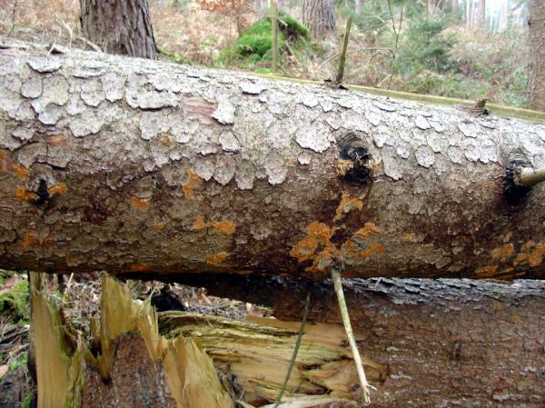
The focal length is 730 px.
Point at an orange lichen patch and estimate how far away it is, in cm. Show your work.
Position in the image: (312, 241)
Edges: (296, 257), (326, 225)
Size in the image = √((326 - 296)² + (257 - 225)²) = 44 px
Real size ≈ 7.5 cm
Distance from the camera = focal length · real size / size in the image = 730 · 7.5 / 44 = 124.4 cm
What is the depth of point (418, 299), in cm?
149.2
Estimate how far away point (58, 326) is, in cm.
145.4
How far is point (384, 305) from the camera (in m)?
1.467
